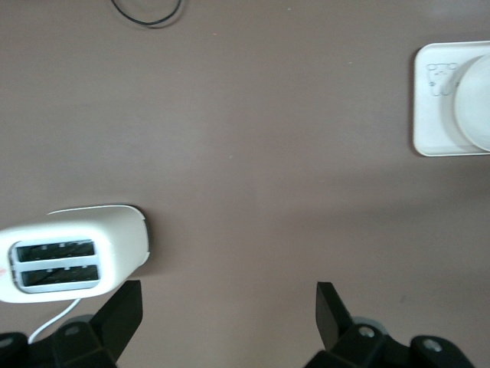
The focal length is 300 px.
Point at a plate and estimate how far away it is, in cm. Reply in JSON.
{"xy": [472, 99], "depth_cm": 59.3}
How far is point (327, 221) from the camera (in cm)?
62.6
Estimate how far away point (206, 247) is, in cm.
63.1
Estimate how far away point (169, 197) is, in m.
0.62
